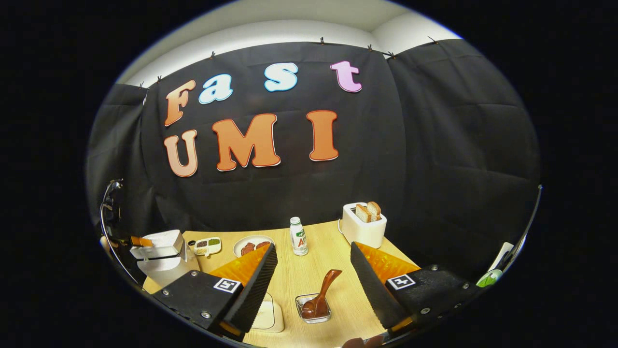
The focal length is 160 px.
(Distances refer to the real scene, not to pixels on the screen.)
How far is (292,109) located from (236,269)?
0.81 meters

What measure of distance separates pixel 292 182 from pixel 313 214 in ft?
0.84

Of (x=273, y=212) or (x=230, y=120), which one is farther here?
(x=273, y=212)

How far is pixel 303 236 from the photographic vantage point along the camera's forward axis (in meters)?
0.54

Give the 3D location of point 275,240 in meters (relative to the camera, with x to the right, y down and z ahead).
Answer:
(-0.171, 0.352, 0.680)

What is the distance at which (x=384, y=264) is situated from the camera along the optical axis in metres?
0.09

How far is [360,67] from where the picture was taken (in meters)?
0.71

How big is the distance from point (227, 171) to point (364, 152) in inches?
31.04

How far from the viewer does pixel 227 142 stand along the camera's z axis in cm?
72.1

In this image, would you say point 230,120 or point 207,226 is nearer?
point 230,120

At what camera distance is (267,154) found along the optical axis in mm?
775

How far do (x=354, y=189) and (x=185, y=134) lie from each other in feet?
3.65

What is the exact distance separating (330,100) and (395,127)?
452 mm

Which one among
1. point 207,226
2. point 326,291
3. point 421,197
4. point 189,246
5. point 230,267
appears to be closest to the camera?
point 230,267

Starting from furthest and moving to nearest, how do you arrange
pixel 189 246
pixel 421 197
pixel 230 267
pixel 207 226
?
pixel 207 226 → pixel 421 197 → pixel 189 246 → pixel 230 267

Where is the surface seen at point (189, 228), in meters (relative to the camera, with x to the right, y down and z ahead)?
(-0.916, 0.442, 0.831)

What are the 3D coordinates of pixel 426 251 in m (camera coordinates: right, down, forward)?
(0.708, 0.512, 0.637)

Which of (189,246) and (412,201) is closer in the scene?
(189,246)

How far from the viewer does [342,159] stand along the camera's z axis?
84.4cm

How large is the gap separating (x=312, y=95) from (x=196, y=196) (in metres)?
0.98

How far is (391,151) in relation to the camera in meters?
0.87

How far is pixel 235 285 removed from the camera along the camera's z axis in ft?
0.20

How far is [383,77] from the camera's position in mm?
739
